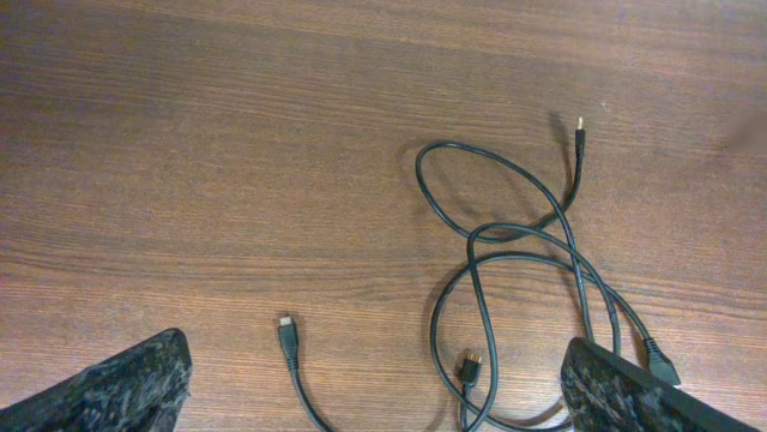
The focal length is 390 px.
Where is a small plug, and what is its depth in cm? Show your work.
Position in the image: (472, 361)
Endpoints: (465, 386), (475, 354)
Apparent size = √((475 − 465)² + (386 − 354)²) = 34 px
Actual size ≈ 2.9 cm
Depth = focal length × actual size ÷ apparent size = 390 × 2.9 ÷ 34 = 33.3 cm
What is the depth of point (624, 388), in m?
0.075
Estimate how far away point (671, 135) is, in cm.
43.4
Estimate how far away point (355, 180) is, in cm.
38.2
